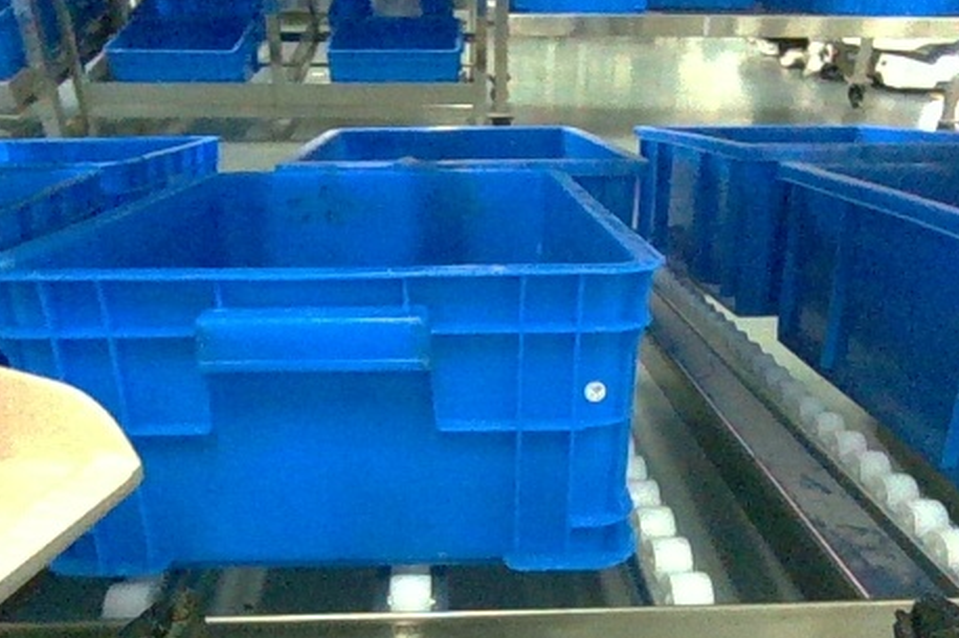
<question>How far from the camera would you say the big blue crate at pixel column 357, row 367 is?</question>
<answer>Approximately 0.376m.</answer>
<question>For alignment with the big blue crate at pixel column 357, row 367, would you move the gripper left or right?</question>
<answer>Left.</answer>
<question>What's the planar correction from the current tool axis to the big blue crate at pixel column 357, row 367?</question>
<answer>0.063m left, 0.092m down.</answer>
